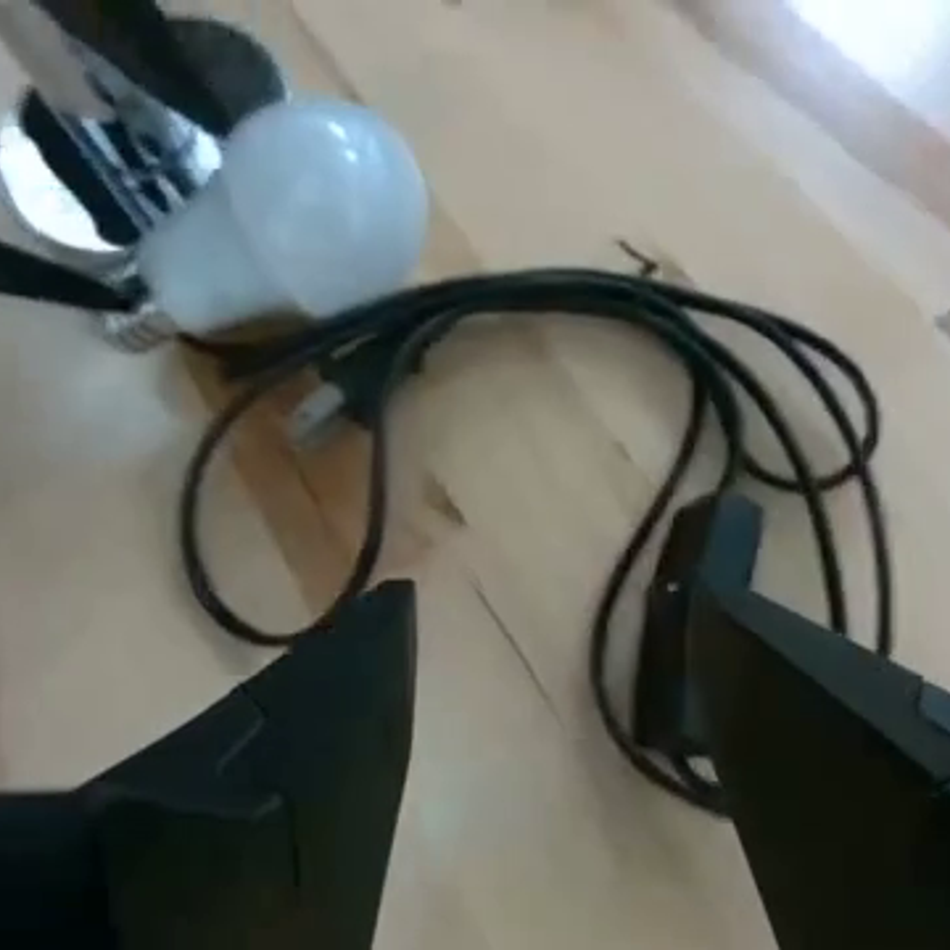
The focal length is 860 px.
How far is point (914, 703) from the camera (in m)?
0.07
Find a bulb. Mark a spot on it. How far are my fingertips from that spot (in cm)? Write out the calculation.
Where the fingertips would meet: at (583, 614), depth: about 10.9 cm
Bulb: at (296, 236), depth: about 21.9 cm
Ahead = object depth - fingertip depth = 21.9 - 10.9 = 11.0 cm
Right of the fingertips: about -6.2 cm
Down from the fingertips: about -7.8 cm
Straight-line distance = sqrt(ahead^2 + right^2 + down^2) = sqrt(11.0^2 + (-6.2)^2 + (-7.8)^2) = 14.8 cm
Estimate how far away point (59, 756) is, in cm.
21.3
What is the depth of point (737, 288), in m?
0.24
